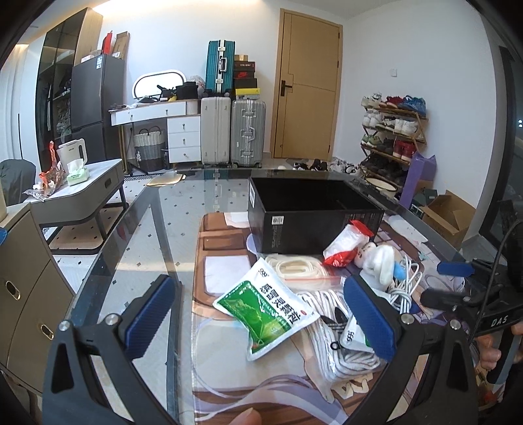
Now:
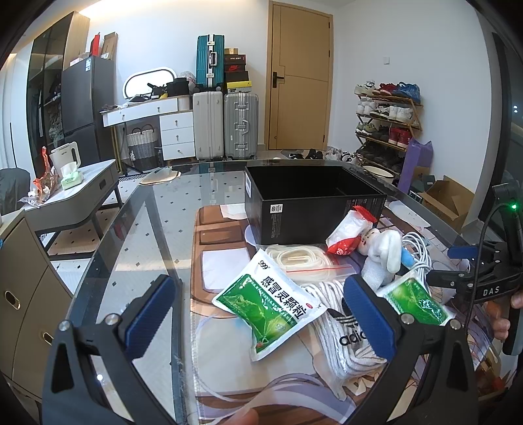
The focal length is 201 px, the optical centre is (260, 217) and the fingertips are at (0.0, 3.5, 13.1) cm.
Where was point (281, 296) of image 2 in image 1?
[278, 302]
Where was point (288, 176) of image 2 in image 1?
[291, 189]
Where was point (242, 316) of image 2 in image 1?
[240, 319]
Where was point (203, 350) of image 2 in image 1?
[202, 349]
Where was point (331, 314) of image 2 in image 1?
[324, 320]
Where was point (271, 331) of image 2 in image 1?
[267, 334]
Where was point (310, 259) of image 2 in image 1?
[307, 269]
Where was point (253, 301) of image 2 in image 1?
[252, 306]
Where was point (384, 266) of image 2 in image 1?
[377, 279]
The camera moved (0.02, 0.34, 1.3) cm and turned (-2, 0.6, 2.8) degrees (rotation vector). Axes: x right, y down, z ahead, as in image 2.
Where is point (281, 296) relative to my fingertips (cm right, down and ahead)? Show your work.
Match in image 1: (278, 302)
Lens distortion: small
Corrected for the turn = (278, 302) rotated by (2, -0.6, -2.8) degrees = (280, 293)
Disparity in y = 293 − 296 = -3 px, too small to triangulate
Estimated depth ≈ 15.8 cm
Right of the camera ≈ 1.8 cm
Down from the camera ≈ 6.6 cm
Offset = (right, down, depth) − fingertips = (1.8, 6.6, 15.8) − (0.0, 3.5, 13.1) = (1.8, 3.1, 2.7) cm
Would the fingertips close on that exact spot? no
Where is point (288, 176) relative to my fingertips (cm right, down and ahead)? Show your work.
Match in image 1: (291, 189)
Lens distortion: small
Corrected for the turn = (291, 189) rotated by (2, -0.6, -2.8) degrees = (287, 180)
Disparity in y = 180 − 176 = 4 px, too small to triangulate
Estimated depth ≈ 31.8 cm
Right of the camera = (x − centre x) × depth ÷ focal length = (288 − 260) × 31.8 ÷ 201 = 4.4 cm
Down from the camera = (y − centre y) × depth ÷ focal length = (176 − 217) × 31.8 ÷ 201 = -6.5 cm
Offset = (right, down, depth) − fingertips = (4.4, -6.5, 31.8) − (0.0, 3.5, 13.1) = (4.4, -10.0, 18.7) cm
Would the fingertips close on that exact spot? no
